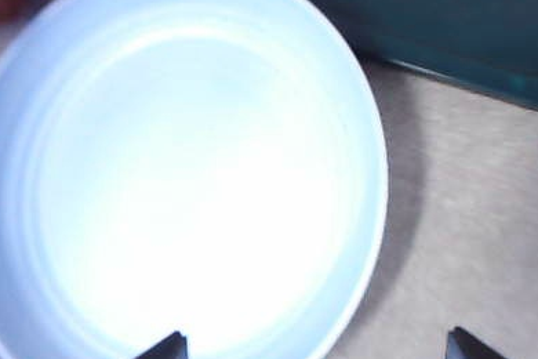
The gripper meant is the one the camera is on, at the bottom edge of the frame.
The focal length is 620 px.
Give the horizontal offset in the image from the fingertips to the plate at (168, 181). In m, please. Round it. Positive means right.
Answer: -0.07
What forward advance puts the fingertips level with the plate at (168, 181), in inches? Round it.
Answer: 7
